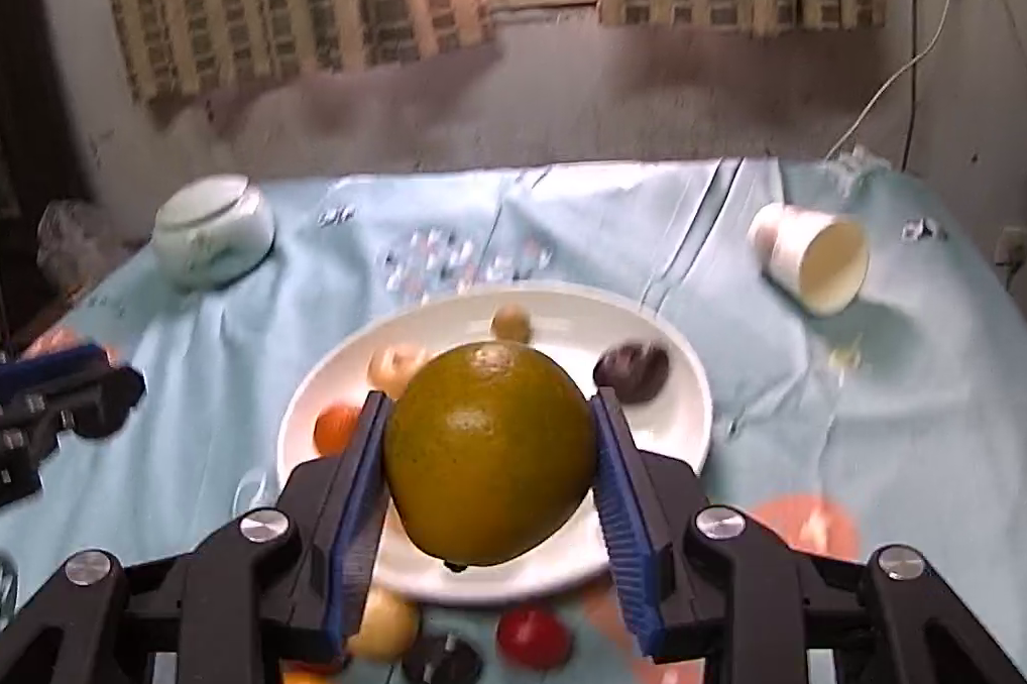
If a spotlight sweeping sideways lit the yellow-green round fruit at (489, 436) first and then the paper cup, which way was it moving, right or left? Right.
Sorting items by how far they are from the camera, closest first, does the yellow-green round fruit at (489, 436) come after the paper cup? No.
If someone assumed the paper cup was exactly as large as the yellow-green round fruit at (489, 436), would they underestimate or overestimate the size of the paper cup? Underestimate.
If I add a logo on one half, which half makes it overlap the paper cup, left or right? Right.
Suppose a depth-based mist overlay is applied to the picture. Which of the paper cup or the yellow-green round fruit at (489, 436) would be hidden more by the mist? The paper cup.
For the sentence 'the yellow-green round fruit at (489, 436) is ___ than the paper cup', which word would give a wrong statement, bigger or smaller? Bigger.
